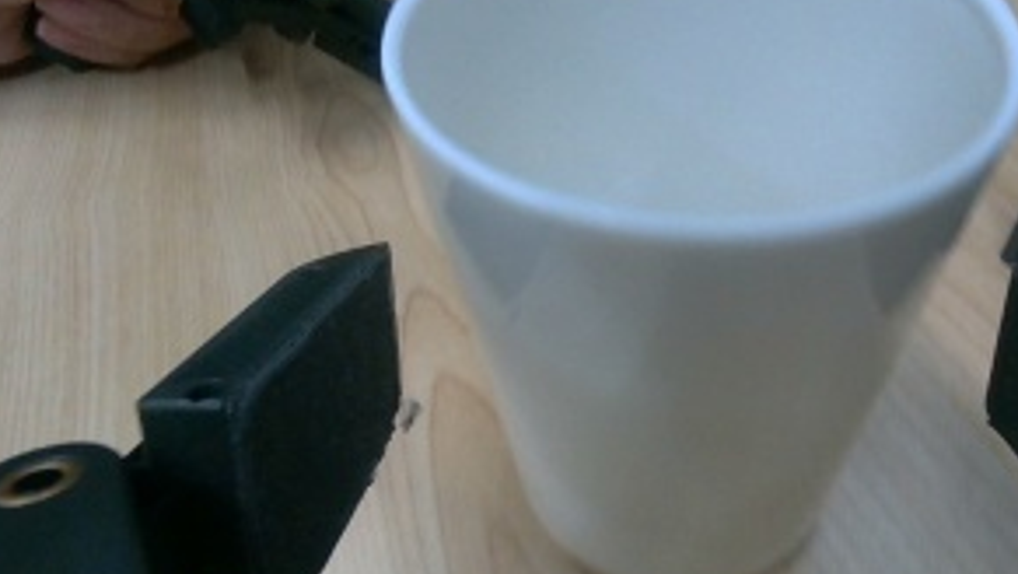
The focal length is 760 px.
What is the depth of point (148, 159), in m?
0.238
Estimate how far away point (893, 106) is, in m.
0.119
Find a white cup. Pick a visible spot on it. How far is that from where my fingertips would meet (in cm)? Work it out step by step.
Where the fingertips would meet: at (678, 299), depth ~ 11.2 cm
White cup: at (708, 71), depth ~ 13.4 cm
Forward = object depth - fingertip depth = 13.4 - 11.2 = 2.2 cm
Right of the fingertips ~ 0.7 cm
Down from the fingertips ~ -3.9 cm
Total distance = sqrt(forward**2 + right**2 + down**2) = sqrt(2.2**2 + 0.7**2 + (-3.9)**2) = 4.5 cm
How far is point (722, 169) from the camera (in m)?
0.141
